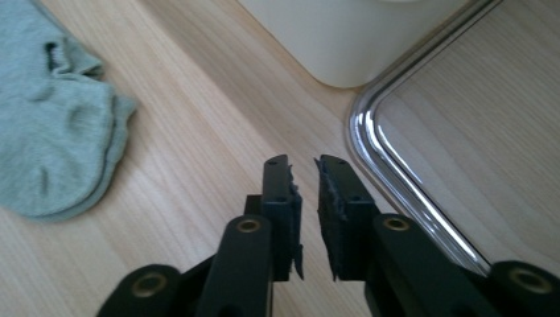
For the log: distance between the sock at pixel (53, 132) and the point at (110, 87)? 3.7 centimetres
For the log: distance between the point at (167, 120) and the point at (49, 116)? 6.0 centimetres
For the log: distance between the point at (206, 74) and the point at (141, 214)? 8.3 centimetres
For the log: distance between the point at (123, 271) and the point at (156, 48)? 12.2 centimetres
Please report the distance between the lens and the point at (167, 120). 15.6 centimetres
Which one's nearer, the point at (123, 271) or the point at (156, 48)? the point at (123, 271)
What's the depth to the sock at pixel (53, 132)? 14.9 centimetres
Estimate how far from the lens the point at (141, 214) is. 14.6 centimetres
